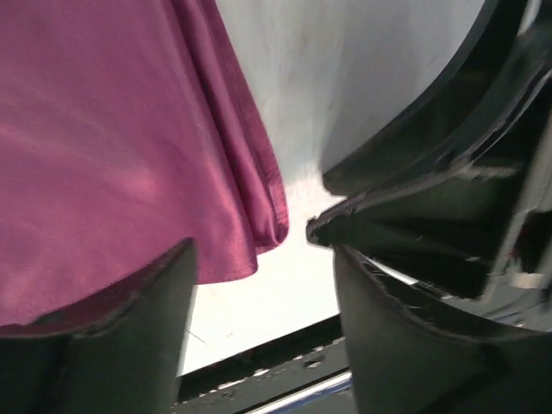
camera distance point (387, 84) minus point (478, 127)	7.9 cm
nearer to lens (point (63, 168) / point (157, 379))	Point (157, 379)
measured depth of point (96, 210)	17.8 cm
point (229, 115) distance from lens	17.3 cm
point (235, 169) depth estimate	19.1 cm
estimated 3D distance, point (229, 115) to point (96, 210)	8.0 cm
